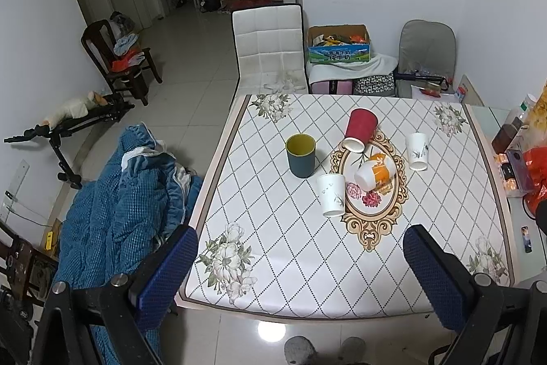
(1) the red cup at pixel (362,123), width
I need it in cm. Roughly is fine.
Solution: 8 cm.
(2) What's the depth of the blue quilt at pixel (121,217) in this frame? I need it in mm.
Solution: 838 mm.
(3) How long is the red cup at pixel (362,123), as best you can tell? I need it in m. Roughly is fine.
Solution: 0.13 m.
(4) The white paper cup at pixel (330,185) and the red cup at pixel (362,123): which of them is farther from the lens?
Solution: The red cup.
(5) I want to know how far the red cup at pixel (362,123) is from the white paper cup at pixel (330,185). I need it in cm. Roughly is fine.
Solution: 22 cm.
